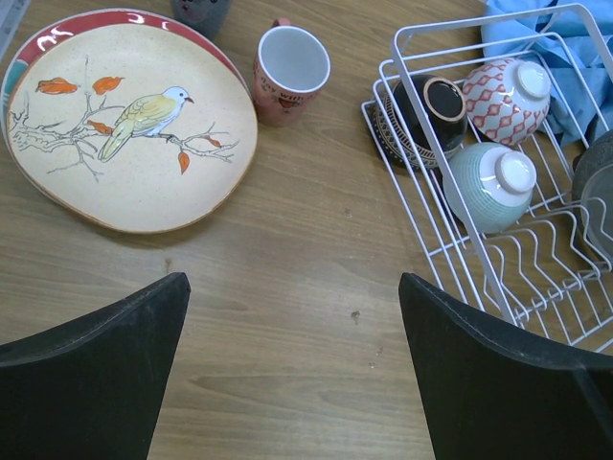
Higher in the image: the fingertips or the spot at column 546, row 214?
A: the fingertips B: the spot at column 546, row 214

B

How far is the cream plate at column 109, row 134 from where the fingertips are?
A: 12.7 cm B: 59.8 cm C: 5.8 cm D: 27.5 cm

D

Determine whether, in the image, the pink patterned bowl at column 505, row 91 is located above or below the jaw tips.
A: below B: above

B

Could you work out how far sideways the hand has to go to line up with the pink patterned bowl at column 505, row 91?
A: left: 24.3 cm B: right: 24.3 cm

B

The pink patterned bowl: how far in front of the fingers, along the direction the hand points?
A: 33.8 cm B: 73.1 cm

A

